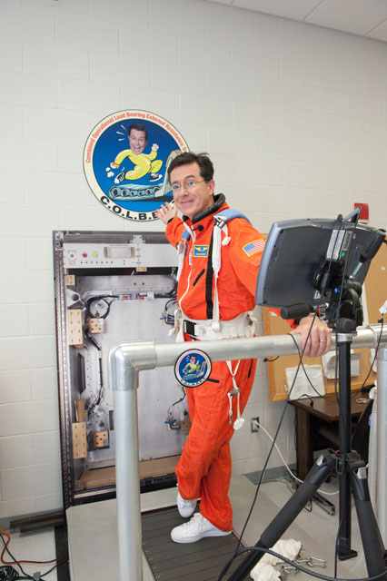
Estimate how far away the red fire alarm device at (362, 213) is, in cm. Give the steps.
Opposite edges: (361, 202), (361, 223)
Real size ≈ 16.9 cm
Size in the image = 223 - 202 = 21 px
Focal length ≈ 410 px
Depth = focal length * real size / size in the image = 410 * 16.9 / 21 = 330.0 cm
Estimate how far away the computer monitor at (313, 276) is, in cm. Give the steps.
Opposite edges: (265, 243), (384, 243)
Real size ≈ 32.5 cm
Size in the image = 384 - 265 = 119 px
Depth = focal length * real size / size in the image = 410 * 32.5 / 119 = 112.0 cm
